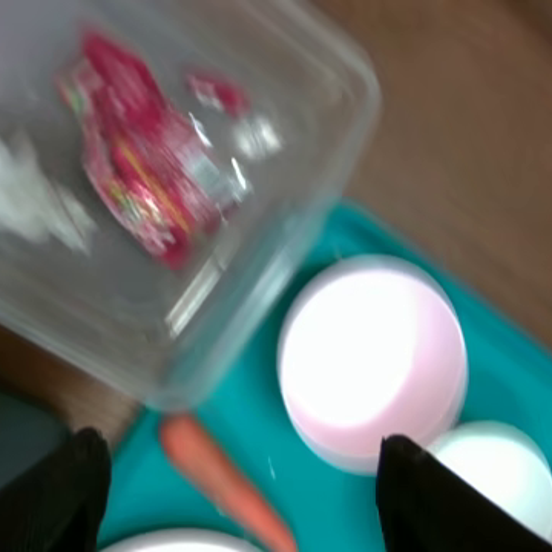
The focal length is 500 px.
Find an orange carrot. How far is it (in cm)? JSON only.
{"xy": [193, 453], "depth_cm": 29.1}
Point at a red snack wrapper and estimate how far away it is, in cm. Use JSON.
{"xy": [167, 190], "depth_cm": 28.7}
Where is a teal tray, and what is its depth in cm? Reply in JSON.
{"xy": [528, 393], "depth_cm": 37.4}
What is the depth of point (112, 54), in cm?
28.5
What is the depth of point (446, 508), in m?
0.066
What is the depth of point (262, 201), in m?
0.320
